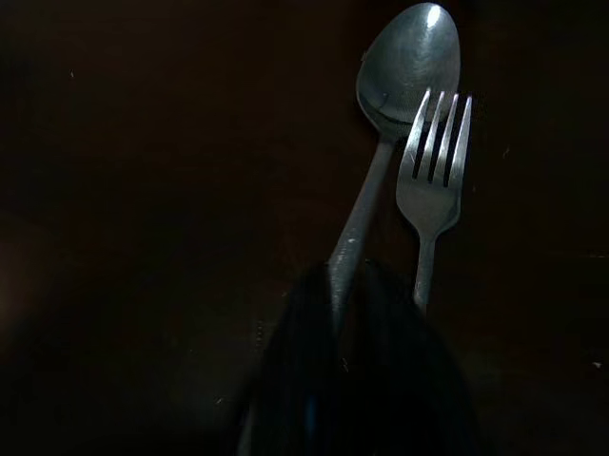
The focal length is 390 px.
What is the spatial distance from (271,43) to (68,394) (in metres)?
0.150

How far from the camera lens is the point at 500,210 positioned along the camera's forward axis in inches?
5.16

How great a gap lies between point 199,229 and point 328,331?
0.061 meters

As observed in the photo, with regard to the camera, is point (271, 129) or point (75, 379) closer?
point (75, 379)

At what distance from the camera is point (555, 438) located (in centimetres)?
11.6

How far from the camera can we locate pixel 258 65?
159 mm

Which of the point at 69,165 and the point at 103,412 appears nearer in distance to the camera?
the point at 103,412

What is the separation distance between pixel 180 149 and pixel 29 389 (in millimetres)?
89

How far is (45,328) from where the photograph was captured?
0.360 feet

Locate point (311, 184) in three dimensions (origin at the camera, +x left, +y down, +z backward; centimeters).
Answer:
(-0.2, -1.3, -12.9)

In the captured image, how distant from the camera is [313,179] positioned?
13.0 centimetres

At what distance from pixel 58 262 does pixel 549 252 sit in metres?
0.159

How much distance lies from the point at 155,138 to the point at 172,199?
30 mm

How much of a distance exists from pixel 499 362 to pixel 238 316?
0.242 ft

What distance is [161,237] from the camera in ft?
0.396

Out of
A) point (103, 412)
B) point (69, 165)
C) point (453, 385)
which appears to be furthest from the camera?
point (69, 165)

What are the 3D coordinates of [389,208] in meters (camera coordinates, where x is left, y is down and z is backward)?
(-0.027, -0.005, -0.121)

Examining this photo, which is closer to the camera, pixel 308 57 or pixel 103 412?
pixel 103 412

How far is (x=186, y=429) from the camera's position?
0.099 meters

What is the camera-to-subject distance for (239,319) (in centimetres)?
11.0

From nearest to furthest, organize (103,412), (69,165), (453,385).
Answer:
(453,385), (103,412), (69,165)

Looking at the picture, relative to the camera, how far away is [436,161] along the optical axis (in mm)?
125

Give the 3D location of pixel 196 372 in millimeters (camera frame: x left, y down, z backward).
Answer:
(30, 41, -105)
